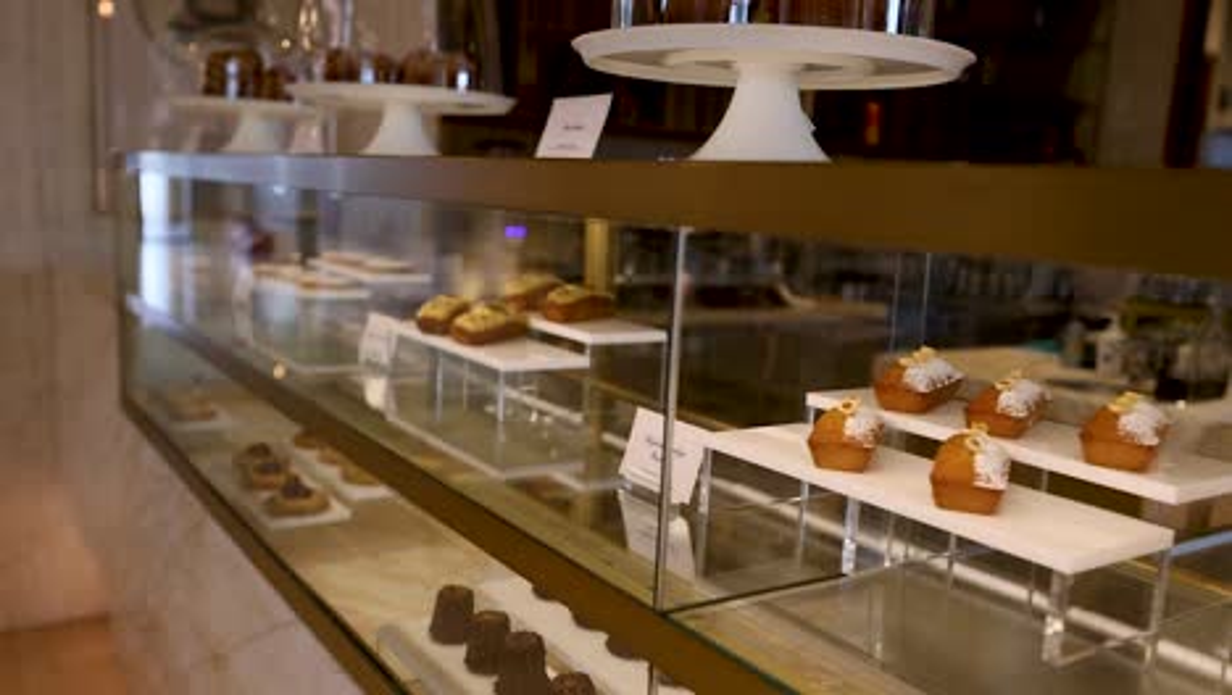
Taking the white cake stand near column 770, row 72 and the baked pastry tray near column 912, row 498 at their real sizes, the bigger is the baked pastry tray.
